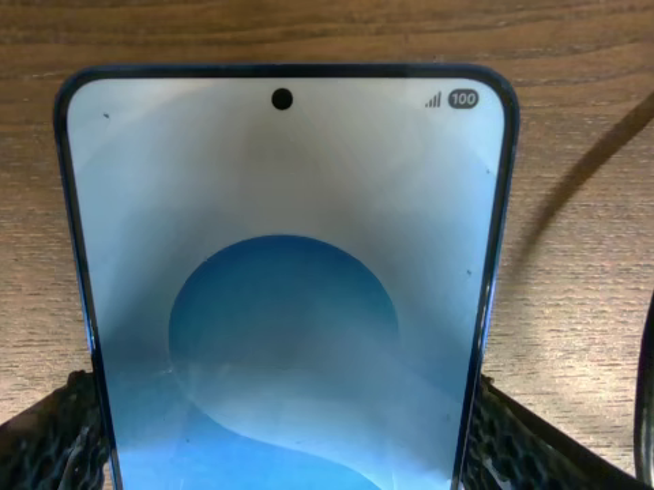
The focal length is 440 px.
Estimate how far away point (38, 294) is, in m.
0.143
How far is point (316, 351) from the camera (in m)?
0.082
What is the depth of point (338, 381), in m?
0.084
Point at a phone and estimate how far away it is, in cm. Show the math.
Location: (286, 189)
Edge pixels: (79, 276), (493, 276)
Apparent size = 493 − 79 = 414 px
Real size ≈ 7.4 cm
Depth = focal length × real size / apparent size = 440 × 7.4 / 414 = 7.9 cm
